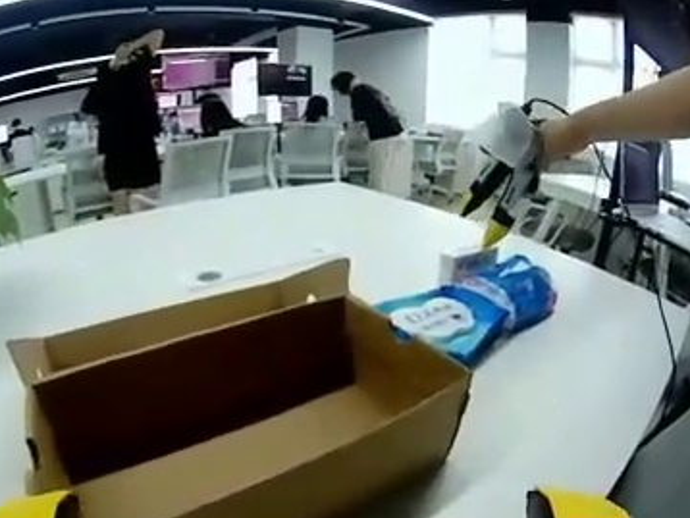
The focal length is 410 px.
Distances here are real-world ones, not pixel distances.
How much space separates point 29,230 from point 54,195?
464 mm

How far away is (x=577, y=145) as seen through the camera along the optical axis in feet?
1.495

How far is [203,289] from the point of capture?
58.6cm

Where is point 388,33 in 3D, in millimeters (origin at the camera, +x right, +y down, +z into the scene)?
(798, -3820, 6106)

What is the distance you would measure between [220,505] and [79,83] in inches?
276.54

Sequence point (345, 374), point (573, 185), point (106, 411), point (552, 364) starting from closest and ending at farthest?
point (106, 411) → point (345, 374) → point (552, 364) → point (573, 185)

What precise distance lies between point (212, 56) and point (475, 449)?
3.706m

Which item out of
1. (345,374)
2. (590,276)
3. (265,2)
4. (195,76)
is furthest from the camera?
(265,2)

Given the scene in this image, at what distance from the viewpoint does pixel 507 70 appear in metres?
4.818

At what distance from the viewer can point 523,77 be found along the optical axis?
15.380 ft

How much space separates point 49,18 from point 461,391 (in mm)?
5774

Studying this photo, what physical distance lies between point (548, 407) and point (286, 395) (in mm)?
267

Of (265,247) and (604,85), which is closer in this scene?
(265,247)

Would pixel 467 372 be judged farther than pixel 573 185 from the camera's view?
No

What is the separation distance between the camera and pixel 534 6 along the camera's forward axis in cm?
419.9

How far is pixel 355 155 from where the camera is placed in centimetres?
400.0

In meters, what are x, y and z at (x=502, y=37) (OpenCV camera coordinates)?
(2.205, -3.118, 4.754)

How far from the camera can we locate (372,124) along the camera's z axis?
12.058 feet

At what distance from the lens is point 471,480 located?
27.8cm

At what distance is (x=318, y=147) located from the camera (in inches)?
138.47

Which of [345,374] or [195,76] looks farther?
[195,76]

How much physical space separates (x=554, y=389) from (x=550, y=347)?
92 mm

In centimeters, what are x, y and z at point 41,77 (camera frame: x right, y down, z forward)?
(-452.4, -305.4, 456.4)
